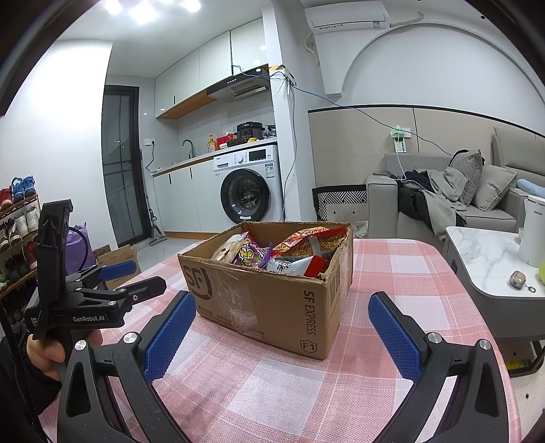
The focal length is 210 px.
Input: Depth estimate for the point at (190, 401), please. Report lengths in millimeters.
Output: The depth is 166 millimeters.
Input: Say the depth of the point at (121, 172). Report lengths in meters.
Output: Around 2.30 meters.
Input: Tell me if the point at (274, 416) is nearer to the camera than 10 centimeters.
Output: no
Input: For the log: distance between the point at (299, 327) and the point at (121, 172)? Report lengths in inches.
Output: 131 inches or so.
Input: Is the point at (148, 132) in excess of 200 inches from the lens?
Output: no
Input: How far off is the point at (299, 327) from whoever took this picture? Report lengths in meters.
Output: Looks like 0.22 meters.
